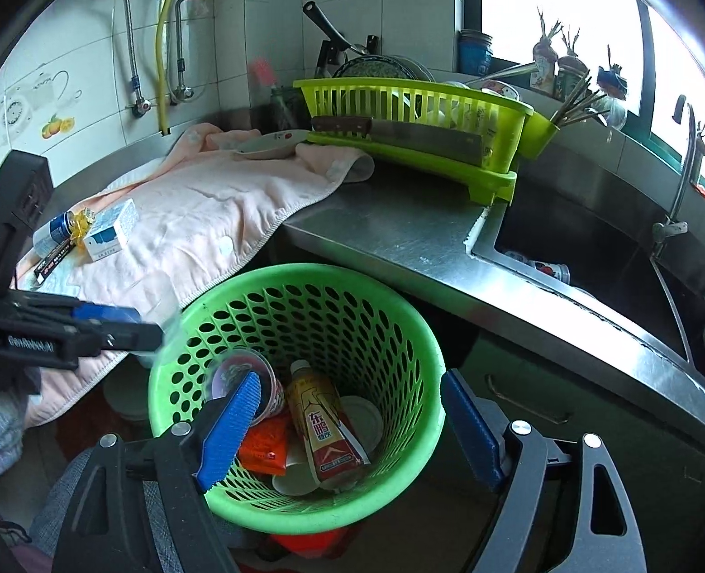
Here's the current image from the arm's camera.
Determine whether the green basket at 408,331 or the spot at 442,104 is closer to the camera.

the green basket at 408,331

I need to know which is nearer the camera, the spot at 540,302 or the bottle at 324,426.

the spot at 540,302

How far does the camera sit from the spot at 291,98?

61.5 cm

